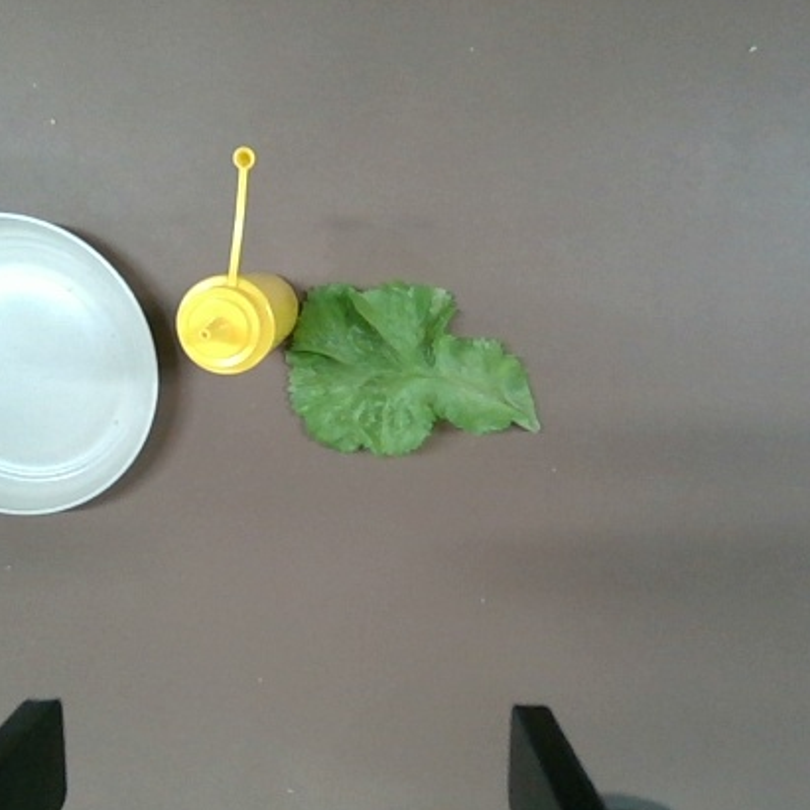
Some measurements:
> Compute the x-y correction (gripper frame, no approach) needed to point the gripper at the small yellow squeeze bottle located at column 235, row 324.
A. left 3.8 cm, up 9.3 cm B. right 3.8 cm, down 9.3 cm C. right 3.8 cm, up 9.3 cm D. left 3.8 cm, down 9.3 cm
A.
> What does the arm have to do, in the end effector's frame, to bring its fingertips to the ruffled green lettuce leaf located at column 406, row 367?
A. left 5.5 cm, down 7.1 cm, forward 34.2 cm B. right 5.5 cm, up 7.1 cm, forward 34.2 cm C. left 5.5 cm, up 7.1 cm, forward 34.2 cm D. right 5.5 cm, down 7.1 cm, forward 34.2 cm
B.
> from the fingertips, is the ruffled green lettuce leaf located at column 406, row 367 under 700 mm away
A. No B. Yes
B.
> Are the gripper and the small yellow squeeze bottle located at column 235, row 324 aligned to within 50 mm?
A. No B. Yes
A.
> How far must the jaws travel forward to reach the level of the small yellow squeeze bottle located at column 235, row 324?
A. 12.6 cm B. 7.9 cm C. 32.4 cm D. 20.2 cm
D.
